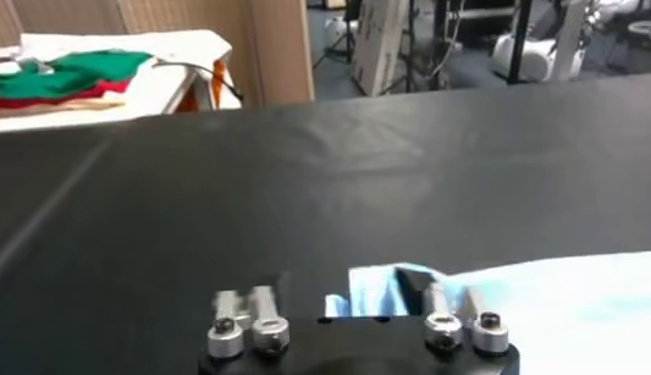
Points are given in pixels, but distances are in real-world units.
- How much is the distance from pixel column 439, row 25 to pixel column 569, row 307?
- approx. 216.7 centimetres
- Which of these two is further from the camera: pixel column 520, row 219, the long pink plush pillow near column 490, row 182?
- no long pink plush pillow in view
